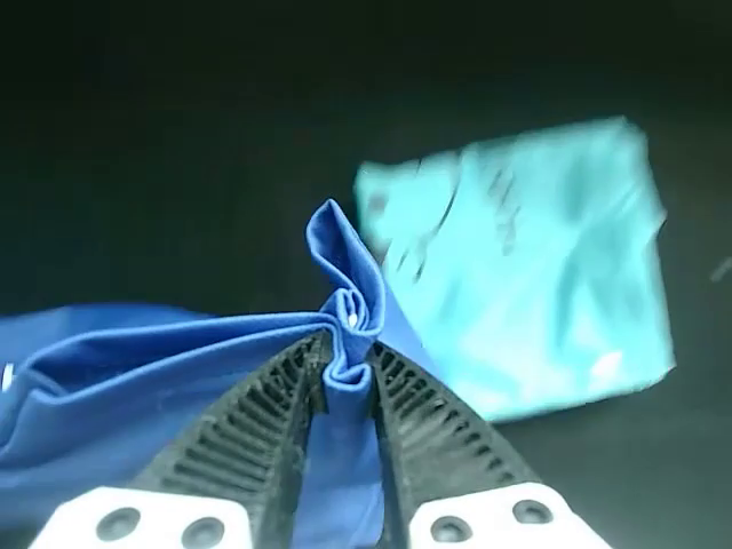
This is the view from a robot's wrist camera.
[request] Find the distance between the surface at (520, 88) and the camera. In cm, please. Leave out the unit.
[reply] 34.6
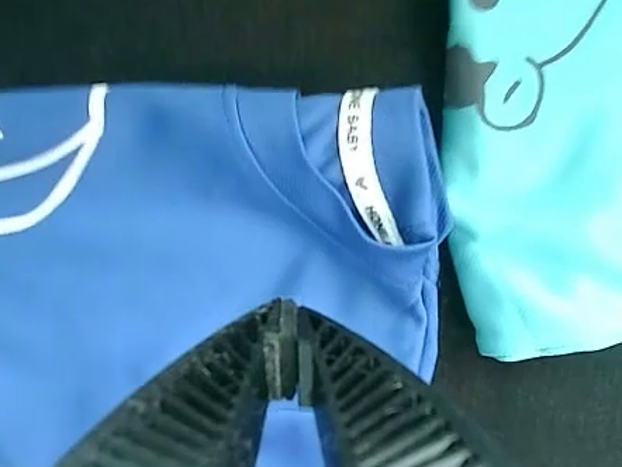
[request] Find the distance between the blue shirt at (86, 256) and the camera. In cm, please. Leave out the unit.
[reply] 23.9
